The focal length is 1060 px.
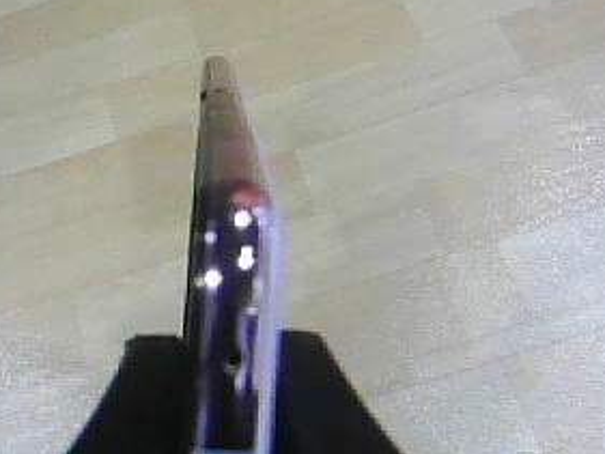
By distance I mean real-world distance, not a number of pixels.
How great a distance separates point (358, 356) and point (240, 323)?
1.242m

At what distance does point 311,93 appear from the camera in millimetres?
1595

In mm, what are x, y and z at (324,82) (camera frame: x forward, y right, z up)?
(1605, 32, 219)

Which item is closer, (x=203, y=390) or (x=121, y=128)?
(x=203, y=390)

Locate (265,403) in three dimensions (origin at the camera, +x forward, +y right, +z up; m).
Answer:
(0.100, -0.003, -0.016)

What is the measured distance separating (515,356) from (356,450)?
124.0 cm

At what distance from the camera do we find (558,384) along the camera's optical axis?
1.273 metres

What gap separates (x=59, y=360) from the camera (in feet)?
4.572

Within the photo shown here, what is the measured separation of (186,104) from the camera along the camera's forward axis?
64.03 inches

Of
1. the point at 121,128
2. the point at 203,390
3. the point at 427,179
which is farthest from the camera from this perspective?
the point at 121,128

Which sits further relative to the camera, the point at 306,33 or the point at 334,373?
the point at 306,33

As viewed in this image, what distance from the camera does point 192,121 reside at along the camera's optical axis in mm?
1601

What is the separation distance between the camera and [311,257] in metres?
1.427

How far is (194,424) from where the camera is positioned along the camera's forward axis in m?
0.098

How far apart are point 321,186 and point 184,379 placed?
139.4 cm

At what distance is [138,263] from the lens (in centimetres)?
146.4

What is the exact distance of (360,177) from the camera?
4.893 feet

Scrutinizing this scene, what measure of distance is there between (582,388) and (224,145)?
1204 millimetres

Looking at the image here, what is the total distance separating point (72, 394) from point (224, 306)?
1.309 metres

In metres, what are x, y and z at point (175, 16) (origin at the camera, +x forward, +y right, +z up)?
(1.744, -0.211, 0.352)

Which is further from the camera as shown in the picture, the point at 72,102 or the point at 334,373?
the point at 72,102

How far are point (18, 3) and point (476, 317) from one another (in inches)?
39.44

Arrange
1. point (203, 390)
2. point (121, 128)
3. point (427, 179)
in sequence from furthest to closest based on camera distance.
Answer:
1. point (121, 128)
2. point (427, 179)
3. point (203, 390)
